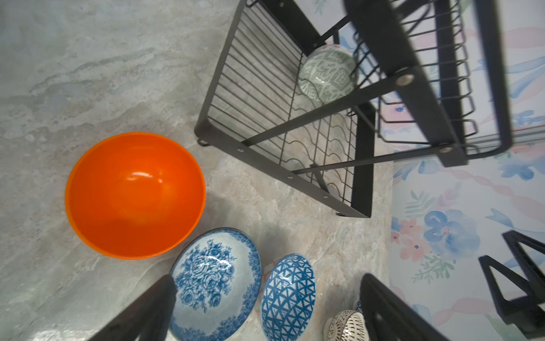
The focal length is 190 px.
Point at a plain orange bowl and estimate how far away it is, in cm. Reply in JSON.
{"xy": [135, 195], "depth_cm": 21.1}
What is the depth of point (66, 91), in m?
0.20
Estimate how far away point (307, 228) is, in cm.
40.6
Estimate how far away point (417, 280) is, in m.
0.64
